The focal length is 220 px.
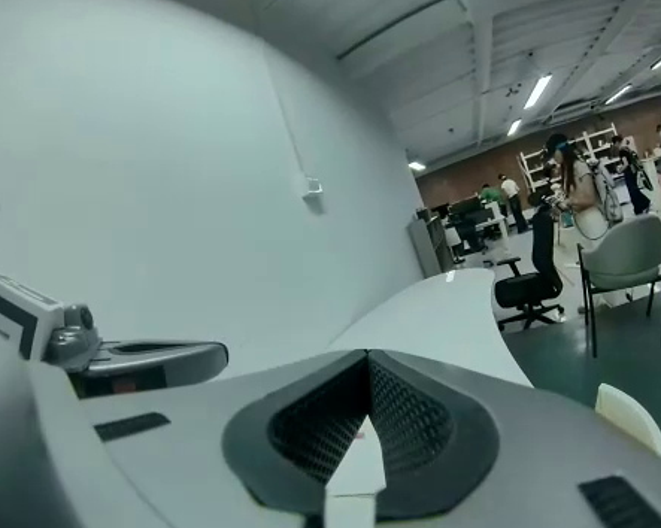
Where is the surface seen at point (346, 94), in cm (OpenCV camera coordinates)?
(8.2, -125.0, 141.1)

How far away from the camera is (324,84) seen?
117.8 centimetres

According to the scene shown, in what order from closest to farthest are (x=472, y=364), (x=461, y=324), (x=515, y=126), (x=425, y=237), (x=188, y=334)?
1. (x=472, y=364)
2. (x=188, y=334)
3. (x=461, y=324)
4. (x=425, y=237)
5. (x=515, y=126)

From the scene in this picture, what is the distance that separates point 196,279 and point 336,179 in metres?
0.781

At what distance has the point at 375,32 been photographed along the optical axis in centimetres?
120.4

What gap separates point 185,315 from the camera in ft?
1.558

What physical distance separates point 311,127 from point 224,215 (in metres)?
0.674

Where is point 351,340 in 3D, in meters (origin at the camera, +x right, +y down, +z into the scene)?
(0.068, 0.266, 0.771)

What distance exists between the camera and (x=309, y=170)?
908mm

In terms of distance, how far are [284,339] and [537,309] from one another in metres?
2.191

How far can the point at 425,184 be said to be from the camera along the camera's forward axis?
4.372 m

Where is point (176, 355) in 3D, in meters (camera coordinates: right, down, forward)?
(-0.115, 0.069, 0.153)

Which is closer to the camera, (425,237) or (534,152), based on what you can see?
(425,237)

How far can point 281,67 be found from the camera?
0.880 meters

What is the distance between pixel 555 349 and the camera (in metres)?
0.965

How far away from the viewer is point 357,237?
109.0cm

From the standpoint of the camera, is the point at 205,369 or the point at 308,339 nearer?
the point at 205,369

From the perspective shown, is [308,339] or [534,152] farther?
[534,152]

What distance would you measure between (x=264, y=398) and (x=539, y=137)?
5710 mm

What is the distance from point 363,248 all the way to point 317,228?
32.2 cm

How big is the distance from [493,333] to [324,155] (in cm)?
98.8

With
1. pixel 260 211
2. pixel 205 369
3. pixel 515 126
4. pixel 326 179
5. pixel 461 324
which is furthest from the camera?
pixel 515 126

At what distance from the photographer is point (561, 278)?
6.071 feet
